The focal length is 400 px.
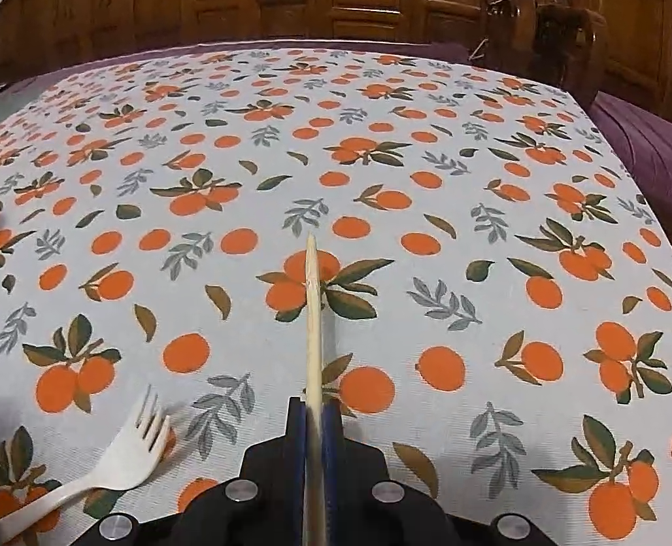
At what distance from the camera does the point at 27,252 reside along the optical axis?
0.711ft

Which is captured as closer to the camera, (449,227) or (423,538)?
(423,538)

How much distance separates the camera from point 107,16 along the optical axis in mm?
1094

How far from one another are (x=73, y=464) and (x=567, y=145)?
43.4 centimetres

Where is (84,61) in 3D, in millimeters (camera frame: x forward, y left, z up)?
(1196, 958, 866)

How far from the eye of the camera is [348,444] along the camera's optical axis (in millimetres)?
95

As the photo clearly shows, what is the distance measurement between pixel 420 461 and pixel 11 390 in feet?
0.63

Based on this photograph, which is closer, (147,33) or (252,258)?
(252,258)

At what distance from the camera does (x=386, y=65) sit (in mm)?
463

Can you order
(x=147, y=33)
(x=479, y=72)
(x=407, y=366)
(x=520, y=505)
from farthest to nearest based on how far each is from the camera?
(x=147, y=33) > (x=479, y=72) > (x=407, y=366) > (x=520, y=505)

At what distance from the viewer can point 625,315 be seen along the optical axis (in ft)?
0.60

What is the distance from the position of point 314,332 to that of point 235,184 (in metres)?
0.15

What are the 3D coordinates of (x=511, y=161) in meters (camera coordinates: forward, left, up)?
(0.290, -0.139, 0.090)

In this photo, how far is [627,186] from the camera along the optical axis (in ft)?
0.94

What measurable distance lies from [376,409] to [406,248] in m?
0.09

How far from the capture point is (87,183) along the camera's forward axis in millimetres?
272

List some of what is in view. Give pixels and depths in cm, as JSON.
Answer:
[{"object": "wooden chopstick", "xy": [313, 317], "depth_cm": 15.6}]

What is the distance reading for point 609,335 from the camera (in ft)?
0.56
